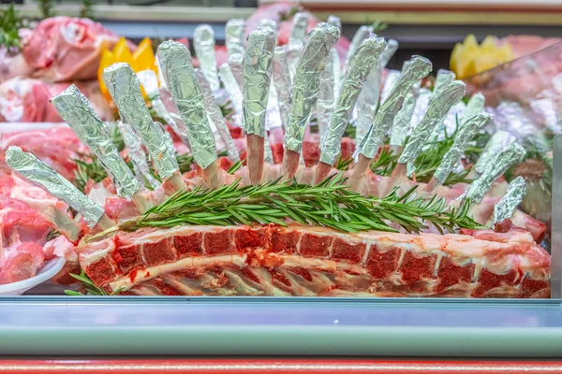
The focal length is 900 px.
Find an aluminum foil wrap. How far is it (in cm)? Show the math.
Position in the image: (308, 83)
Edges: (289, 150), (325, 23)
Apparent span = sqrt((325 - 289)^2 + (150 - 23)^2) = 132 px
True span ≈ 9.2 cm
Distance = focal length * true span / apparent span = 900 * 9.2 / 132 = 62.7 cm
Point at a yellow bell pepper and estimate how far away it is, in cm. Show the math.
Position in the image: (129, 58)
Edges: (97, 75), (152, 49)
Apparent span = sqrt((152 - 97)^2 + (75 - 49)^2) = 61 px
True span ≈ 7.8 cm
Distance = focal length * true span / apparent span = 900 * 7.8 / 61 = 115.1 cm
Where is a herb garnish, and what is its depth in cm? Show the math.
Position in the image: (303, 208)
Edges: (89, 238), (468, 208)
Apparent span = sqrt((468 - 89)^2 + (238 - 208)^2) = 380 px
True span ≈ 27.9 cm
Distance = focal length * true span / apparent span = 900 * 27.9 / 380 = 66.1 cm
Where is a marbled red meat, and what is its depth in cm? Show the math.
Position in the image: (317, 262)
Edges: (81, 258), (546, 266)
Apparent span = sqrt((546 - 81)^2 + (266 - 258)^2) = 465 px
True span ≈ 33.7 cm
Distance = focal length * true span / apparent span = 900 * 33.7 / 465 = 65.2 cm
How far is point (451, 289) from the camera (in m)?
0.664
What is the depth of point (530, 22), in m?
1.508
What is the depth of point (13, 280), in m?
0.674
